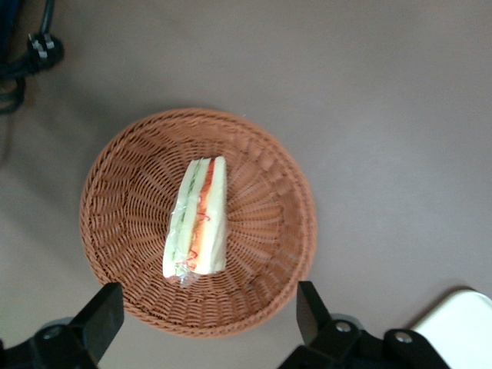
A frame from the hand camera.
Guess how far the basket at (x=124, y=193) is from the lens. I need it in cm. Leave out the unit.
39.8
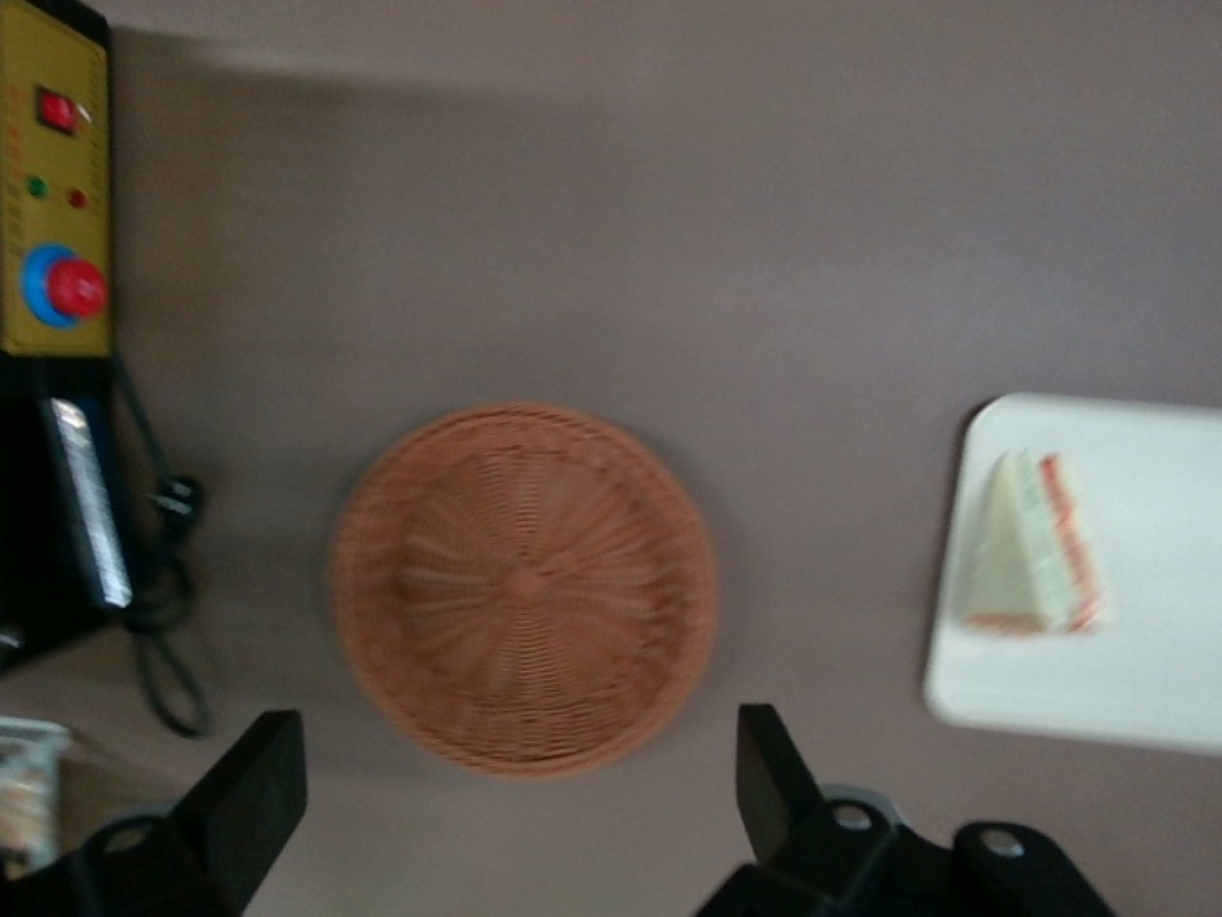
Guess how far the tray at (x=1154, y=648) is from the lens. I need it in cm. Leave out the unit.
58.7
